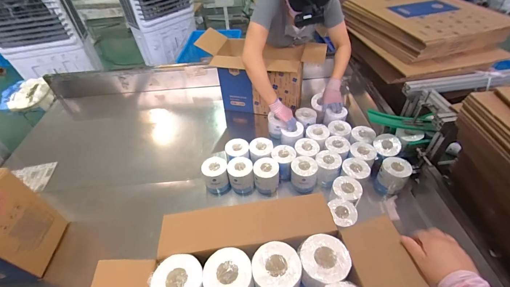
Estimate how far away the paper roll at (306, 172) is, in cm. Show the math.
Edge pixels: (304, 156), (304, 193)
True size: about 15.3 cm
Size in pixels = 193 - 156 = 37 px
Focal length: about 250 px
Depth = focal length * true size / size in pixels = 250 * 15.3 / 37 = 103.4 cm
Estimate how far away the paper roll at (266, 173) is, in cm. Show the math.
Edge pixels: (266, 157), (266, 194)
True size: about 15.3 cm
Size in pixels = 194 - 157 = 37 px
Depth = focal length * true size / size in pixels = 250 * 15.3 / 37 = 103.4 cm
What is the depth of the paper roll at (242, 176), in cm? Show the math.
Edge pixels: (240, 156), (240, 195)
True size: about 15.8 cm
Size in pixels = 195 - 156 = 39 px
Depth = focal length * true size / size in pixels = 250 * 15.8 / 39 = 101.3 cm
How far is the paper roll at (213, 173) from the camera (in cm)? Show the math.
Edge pixels: (216, 156), (216, 194)
True size: about 16.0 cm
Size in pixels = 194 - 156 = 38 px
Depth = focal length * true size / size in pixels = 250 * 16.0 / 38 = 105.3 cm
